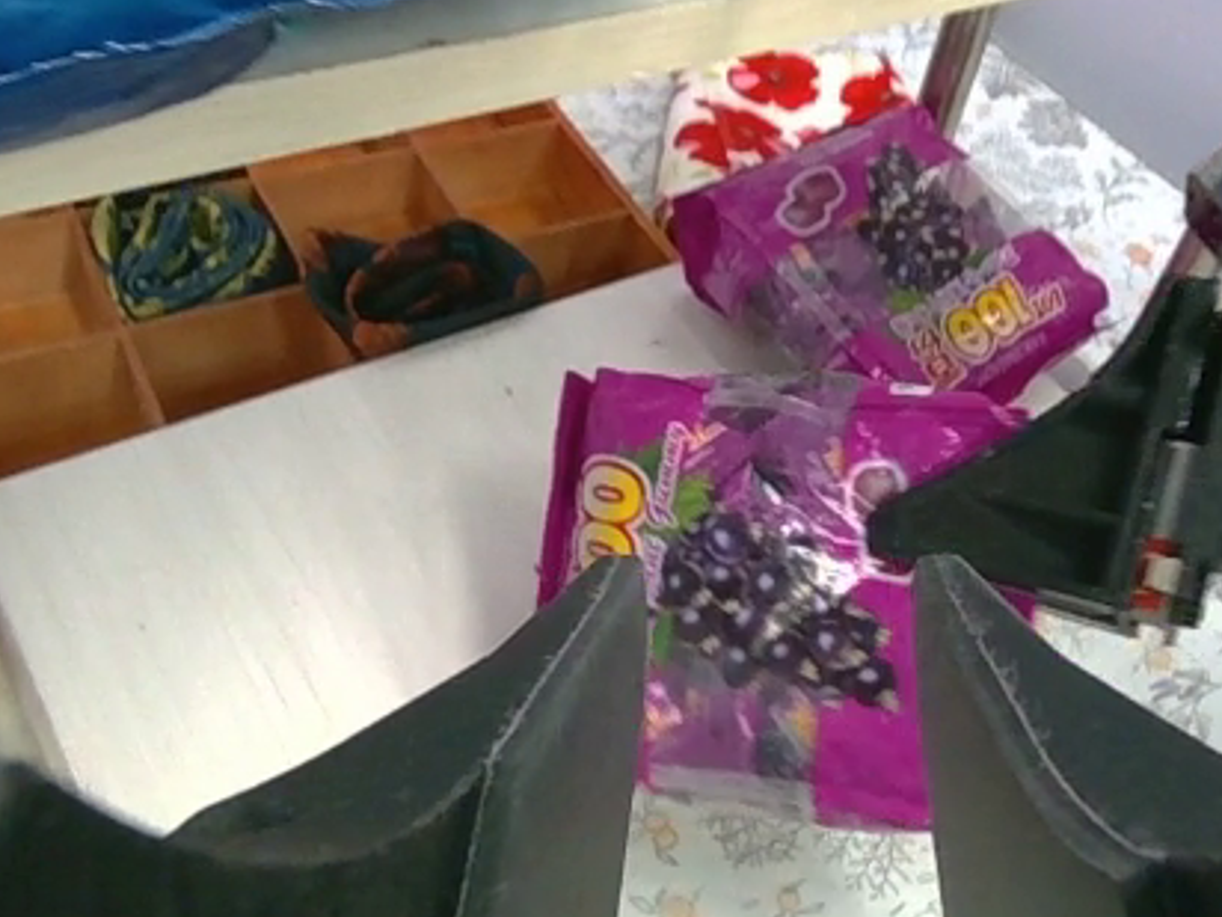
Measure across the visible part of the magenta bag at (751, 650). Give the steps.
Physical size ≈ 13.0 cm
Edges: (727, 798), (797, 379)
Size in the image = sqrt((797 - 727)^2 + (798 - 379)^2) = 425 px
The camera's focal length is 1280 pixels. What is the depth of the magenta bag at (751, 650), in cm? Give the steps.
Distance from the camera = focal length * physical size / size in the image = 1280 * 13.0 / 425 = 39.2 cm
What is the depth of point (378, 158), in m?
0.67
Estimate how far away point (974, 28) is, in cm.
59.7
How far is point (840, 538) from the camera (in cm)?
38.8
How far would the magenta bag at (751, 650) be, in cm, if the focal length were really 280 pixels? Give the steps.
Distance from the camera = focal length * physical size / size in the image = 280 * 13.0 / 425 = 8.6 cm
